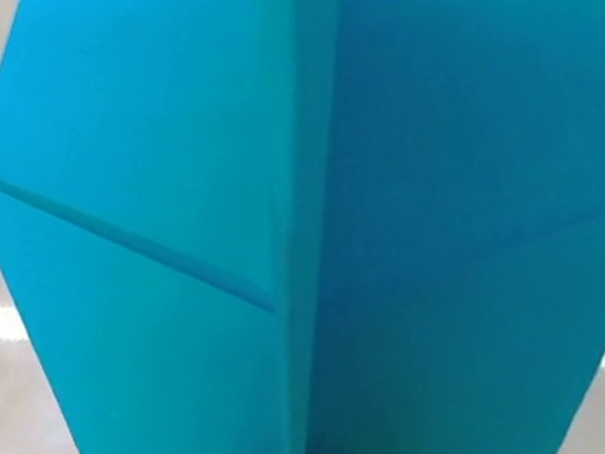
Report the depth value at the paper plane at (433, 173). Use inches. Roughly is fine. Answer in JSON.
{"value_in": 3}
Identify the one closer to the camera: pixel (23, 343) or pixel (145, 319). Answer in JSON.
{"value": "pixel (145, 319)"}
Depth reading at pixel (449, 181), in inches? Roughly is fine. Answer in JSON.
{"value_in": 3}
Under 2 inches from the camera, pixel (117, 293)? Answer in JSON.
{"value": false}
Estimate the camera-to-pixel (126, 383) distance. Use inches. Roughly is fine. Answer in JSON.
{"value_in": 3}
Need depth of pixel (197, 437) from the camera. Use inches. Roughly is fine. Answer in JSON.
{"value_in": 3}
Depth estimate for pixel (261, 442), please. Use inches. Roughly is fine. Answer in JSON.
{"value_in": 3}
